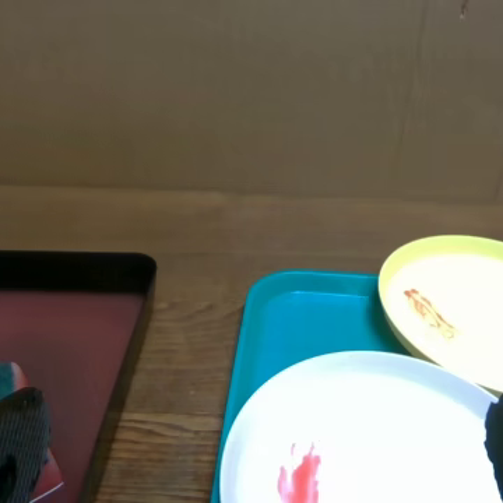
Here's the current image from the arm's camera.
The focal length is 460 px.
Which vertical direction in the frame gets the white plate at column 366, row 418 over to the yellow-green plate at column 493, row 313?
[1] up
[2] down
1
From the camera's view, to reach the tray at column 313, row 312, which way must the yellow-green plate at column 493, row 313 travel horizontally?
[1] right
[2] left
2
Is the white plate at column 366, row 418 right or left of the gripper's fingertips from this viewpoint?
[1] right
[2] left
1
